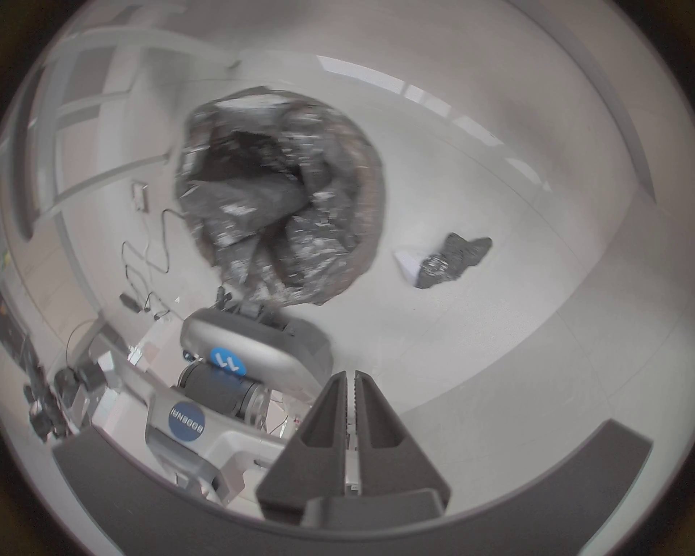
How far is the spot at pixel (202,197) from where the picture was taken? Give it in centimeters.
The spot at pixel (202,197) sits 15.3 centimeters from the camera.
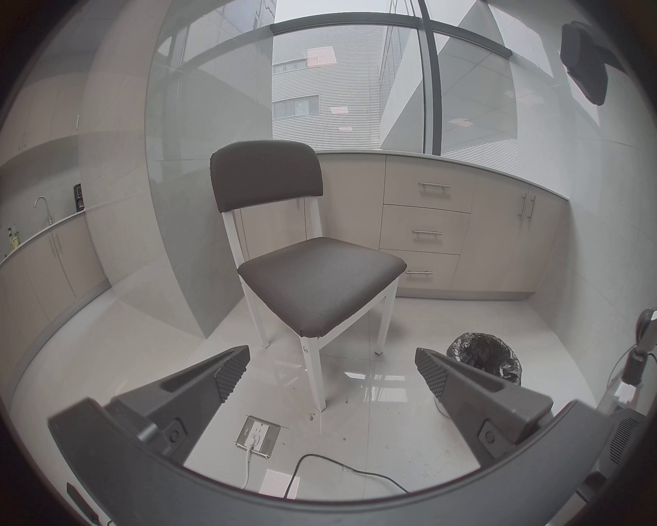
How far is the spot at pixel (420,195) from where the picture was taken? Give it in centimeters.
The spot at pixel (420,195) sits 72.8 centimeters from the camera.
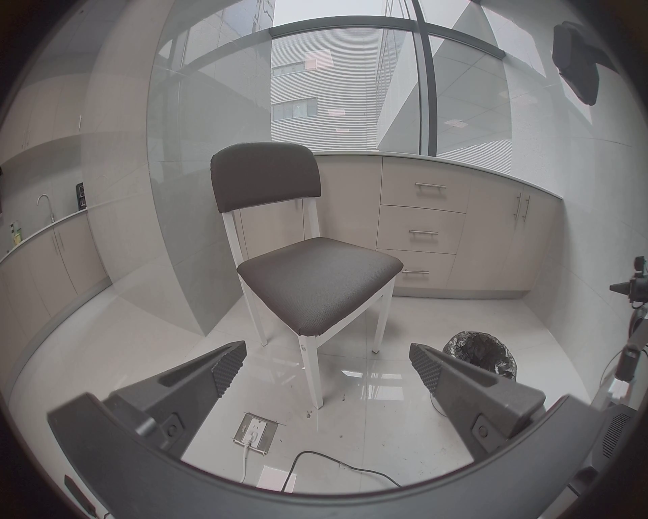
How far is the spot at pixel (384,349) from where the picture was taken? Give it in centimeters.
The spot at pixel (384,349) sits 70.6 centimeters from the camera.
